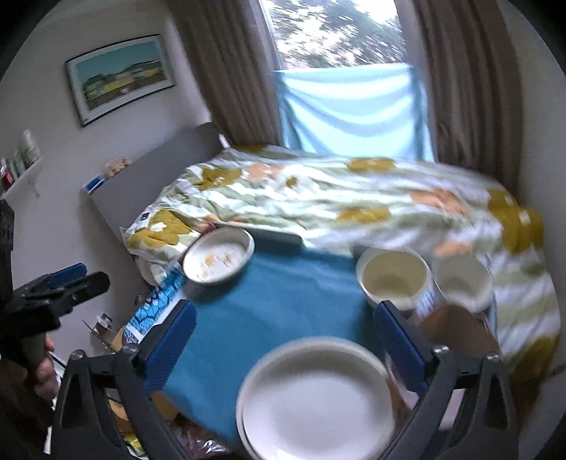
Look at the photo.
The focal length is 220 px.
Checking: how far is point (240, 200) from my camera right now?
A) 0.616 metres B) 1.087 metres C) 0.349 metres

B

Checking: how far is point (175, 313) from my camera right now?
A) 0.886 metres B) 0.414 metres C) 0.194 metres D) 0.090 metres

D

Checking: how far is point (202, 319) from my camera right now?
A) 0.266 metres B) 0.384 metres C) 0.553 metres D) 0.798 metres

B

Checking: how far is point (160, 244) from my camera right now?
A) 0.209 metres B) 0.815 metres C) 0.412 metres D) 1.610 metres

B

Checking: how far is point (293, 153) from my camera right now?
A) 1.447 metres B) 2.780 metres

A

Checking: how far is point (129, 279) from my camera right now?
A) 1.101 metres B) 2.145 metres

A

